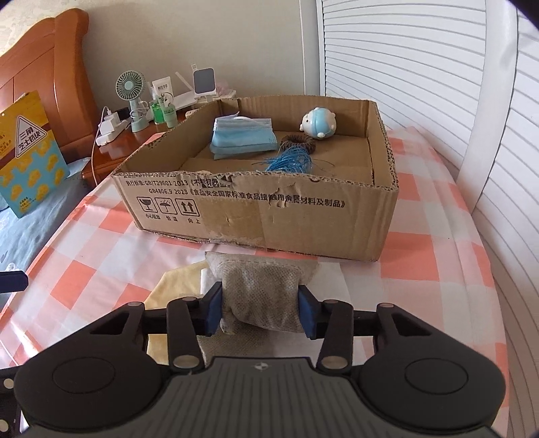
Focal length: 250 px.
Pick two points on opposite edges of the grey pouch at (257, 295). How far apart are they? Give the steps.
Physical size ≈ 4.3 cm
Edge pixels: (255, 325), (261, 255)
Apparent size = sqrt((261 - 255)^2 + (325 - 255)^2) = 70 px
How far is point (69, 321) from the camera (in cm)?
18.6
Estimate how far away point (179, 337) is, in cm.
6.7
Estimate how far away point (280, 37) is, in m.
0.72
